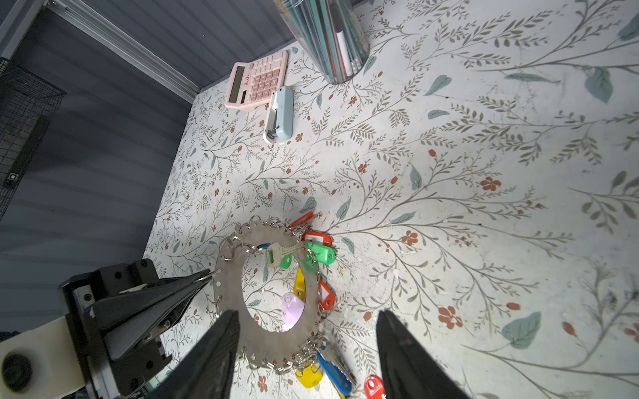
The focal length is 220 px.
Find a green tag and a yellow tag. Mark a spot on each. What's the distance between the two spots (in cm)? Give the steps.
Green tag: at (324, 254), depth ≈ 29.1 cm
Yellow tag: at (309, 377), depth ≈ 25.6 cm
Offset across the image ≈ 12.5 cm
Depth offset = 29.1 − 25.6 = 3.5 cm
Straight-line distance = √(offset across the image² + depth offset²) = √(12.5² + 3.5²) = 13.0 cm
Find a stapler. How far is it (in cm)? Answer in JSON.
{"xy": [278, 132], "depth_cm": 39.5}
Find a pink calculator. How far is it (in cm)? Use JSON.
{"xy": [256, 79], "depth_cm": 50.1}
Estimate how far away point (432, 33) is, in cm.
30.6
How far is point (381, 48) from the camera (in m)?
0.349
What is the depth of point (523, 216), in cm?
19.9
